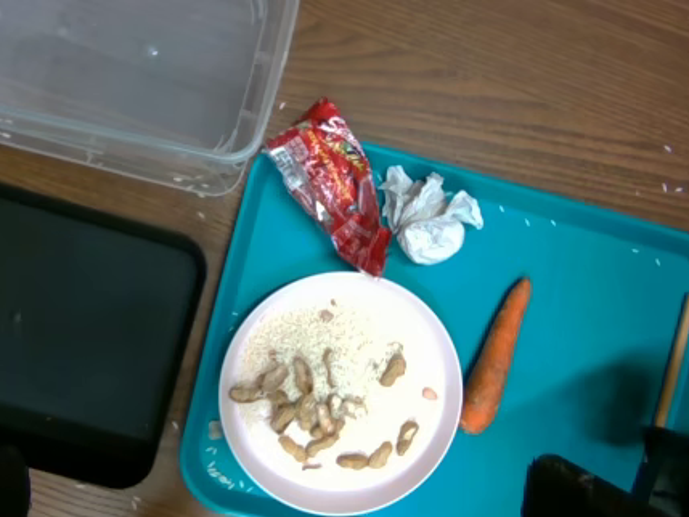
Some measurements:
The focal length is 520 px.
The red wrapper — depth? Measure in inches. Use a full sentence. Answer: The camera is separated from the red wrapper by 15.1 inches.
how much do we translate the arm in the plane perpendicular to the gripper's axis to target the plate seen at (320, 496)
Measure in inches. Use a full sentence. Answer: The sideways and vertical offset from the gripper's axis to the plate seen at (320, 496) is 1.3 inches right and 9.7 inches down.
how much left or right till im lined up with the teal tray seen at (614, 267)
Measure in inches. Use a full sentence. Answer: The side-to-side move that centers the gripper on the teal tray is 11.0 inches right.
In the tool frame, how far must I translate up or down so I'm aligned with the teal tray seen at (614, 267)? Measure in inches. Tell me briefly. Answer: It's 3.9 inches down in the gripper's frame.
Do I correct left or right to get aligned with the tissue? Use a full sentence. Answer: With respect to the fingers, the tissue is located on the right.
